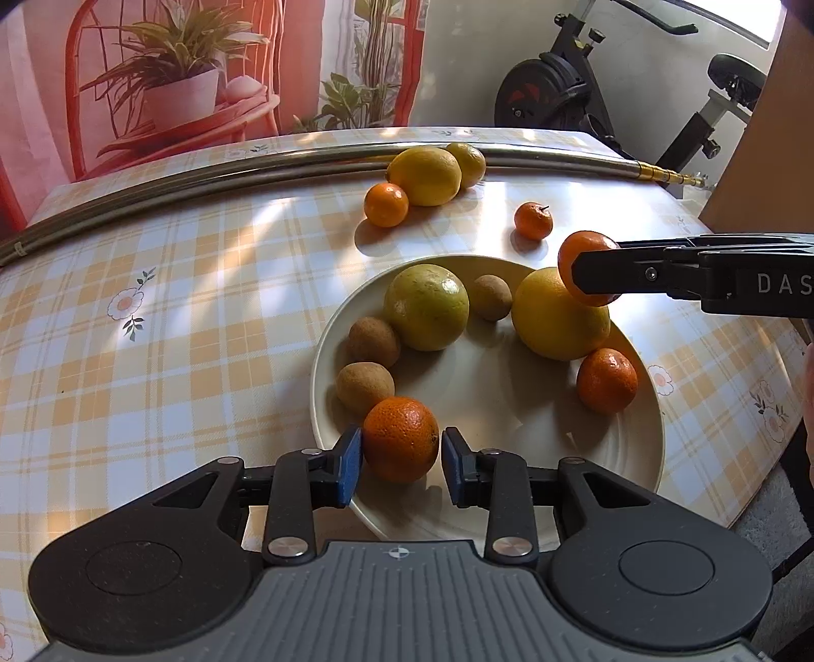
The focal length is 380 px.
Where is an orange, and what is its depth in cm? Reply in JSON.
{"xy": [400, 431], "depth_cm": 13.9}
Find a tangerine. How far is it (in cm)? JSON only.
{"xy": [385, 200], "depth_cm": 27.8}
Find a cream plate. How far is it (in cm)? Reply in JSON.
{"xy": [510, 398], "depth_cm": 20.8}
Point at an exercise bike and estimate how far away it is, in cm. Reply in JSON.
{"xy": [552, 90], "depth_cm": 100.9}
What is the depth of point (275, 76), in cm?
58.5
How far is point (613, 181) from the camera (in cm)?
44.6
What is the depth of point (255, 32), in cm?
47.0
